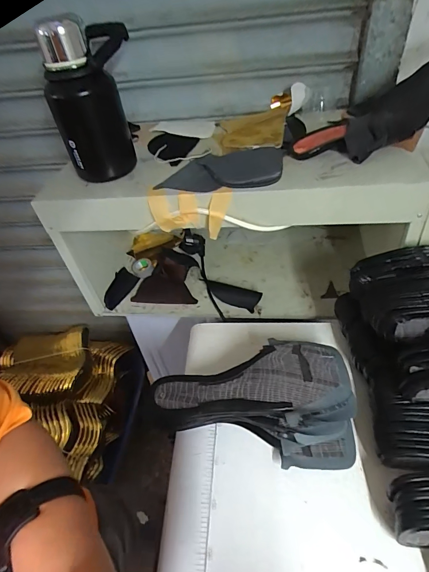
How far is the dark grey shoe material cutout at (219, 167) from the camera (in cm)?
54.0
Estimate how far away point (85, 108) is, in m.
0.484
